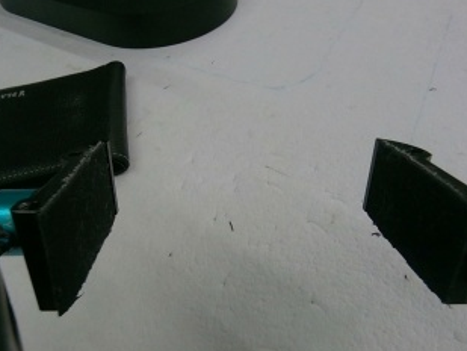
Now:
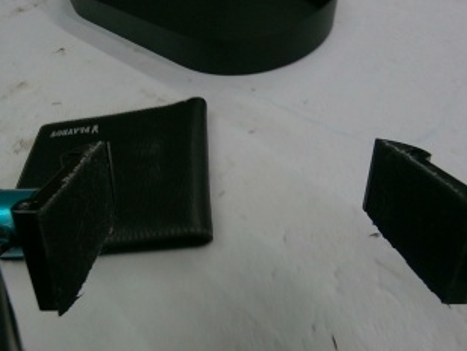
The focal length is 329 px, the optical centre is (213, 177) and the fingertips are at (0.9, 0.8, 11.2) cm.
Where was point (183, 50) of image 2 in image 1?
[107, 29]
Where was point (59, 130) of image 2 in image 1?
out of view
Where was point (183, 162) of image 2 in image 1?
[102, 109]
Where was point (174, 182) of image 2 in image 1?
[94, 124]
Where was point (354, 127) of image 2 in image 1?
[252, 77]
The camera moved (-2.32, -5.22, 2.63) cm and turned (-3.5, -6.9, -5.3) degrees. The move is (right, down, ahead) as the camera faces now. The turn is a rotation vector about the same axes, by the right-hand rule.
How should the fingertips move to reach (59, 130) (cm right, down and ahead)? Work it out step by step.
Match in image 1: out of view, so can't triangulate
Depth ≈ 21.2 cm
Right of the camera = (x - centre x) * depth / focal length = (59 - 213) * 21.2 / 329 = -9.9 cm
Down from the camera = (y - centre y) * depth / focal length = (130 - 177) * 21.2 / 329 = -3.0 cm
From the fingertips = (right, down, depth) - fingertips = (-9.9, -3.0, 21.2) - (0.9, 0.8, 11.2) = (-10.8, -3.8, 10.0) cm
Is that point where the fingertips would close? no
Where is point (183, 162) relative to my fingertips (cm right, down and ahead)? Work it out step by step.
Match in image 1: (102, 109)
Lens distortion: small
Without the rotation = (102, 109) rotated by (3.5, 6.9, 5.3) degrees = (151, 82)
Shift in y = 82 - 162 = -80 px
Pixels from centre = 82 - 177 = -95 px
Depth = (focal length * move down - pixels from centre * move ahead) / shift = (329 * (-5.22) - (-95) * 2.63) / (-80) = (-1717.38 - (-249.85)) / (-80) = -1467.53 / (-80) = 18.3 cm
Right of the camera = (x - centre x) * depth / focal length = (183 - 213) * 18.3 / 329 = -1.7 cm
Down from the camera = (y - centre y) * depth / focal length = (162 - 177) * 18.3 / 329 = -0.8 cm
From the fingertips = (right, down, depth) - fingertips = (-1.7, -0.8, 18.3) - (0.9, 0.8, 11.2) = (-2.6, -1.6, 7.1) cm
Is that point where the fingertips would close? no
